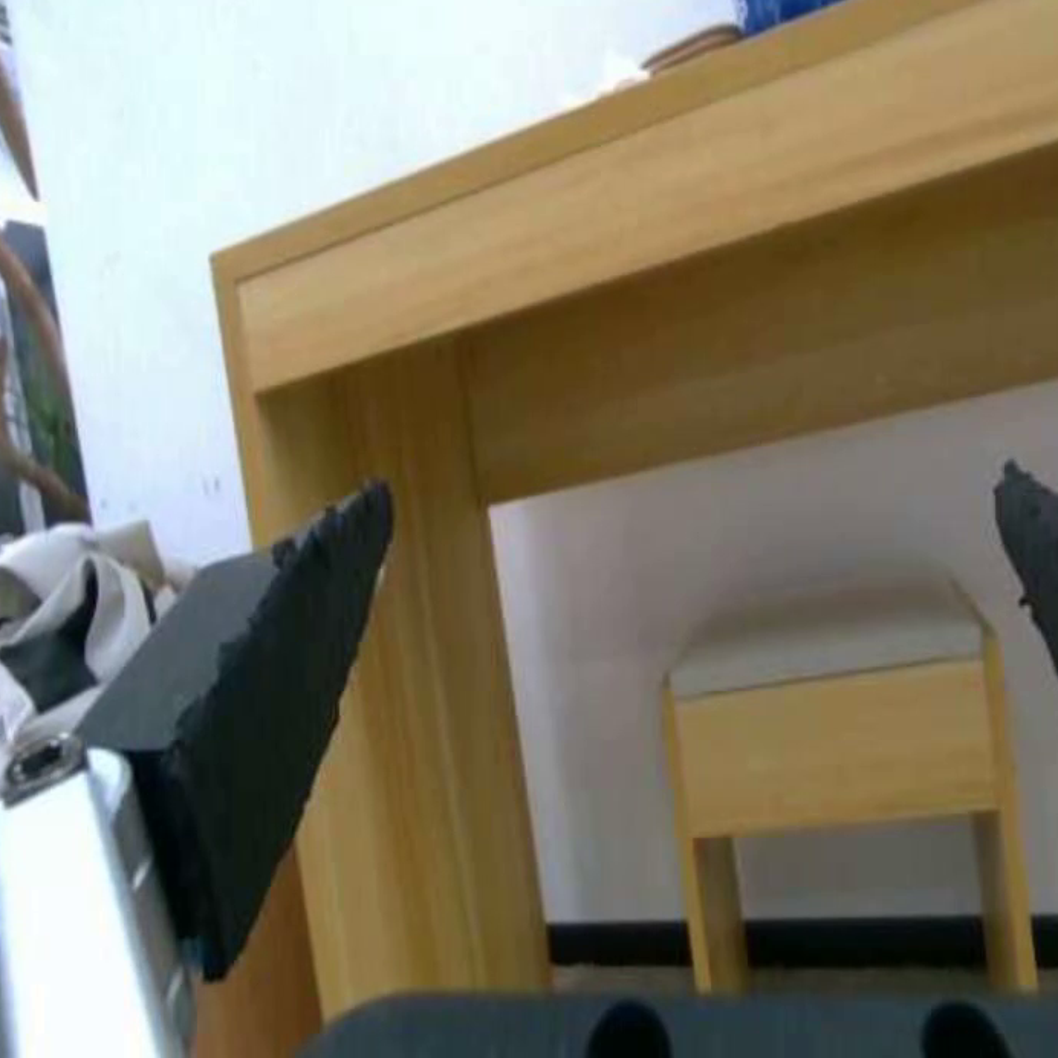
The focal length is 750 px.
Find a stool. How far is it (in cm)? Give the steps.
Position in the image: (837, 705)
Edges: (673, 808), (1015, 773)
Span in pixels = √((1015 - 673)² + (808 - 773)²) = 344 px
True span ≈ 33.2 cm
Distance = focal length · true span / span in pixels = 750 · 33.2 / 344 = 72.4 cm
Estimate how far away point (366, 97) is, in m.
1.15
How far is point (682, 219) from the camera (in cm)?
56.1
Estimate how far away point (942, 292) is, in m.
0.84
